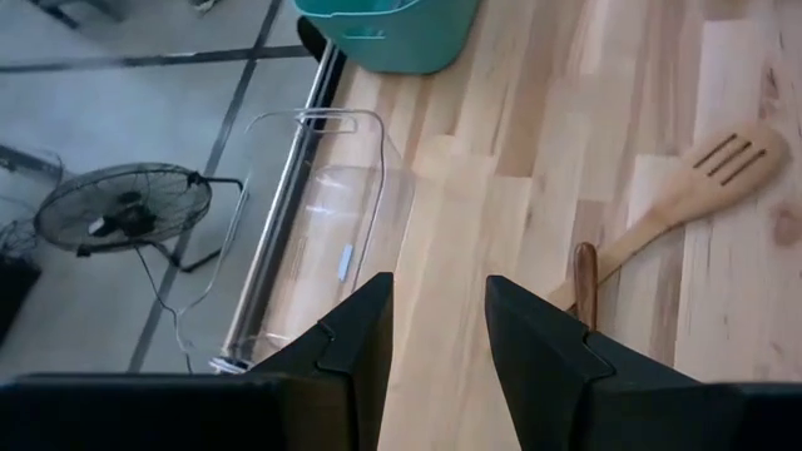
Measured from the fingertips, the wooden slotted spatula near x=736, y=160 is three hundred sixty millimetres away.
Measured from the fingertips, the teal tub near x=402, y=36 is three hundred ninety-three millimetres away.
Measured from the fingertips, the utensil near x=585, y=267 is two hundred eighty-two millimetres away.
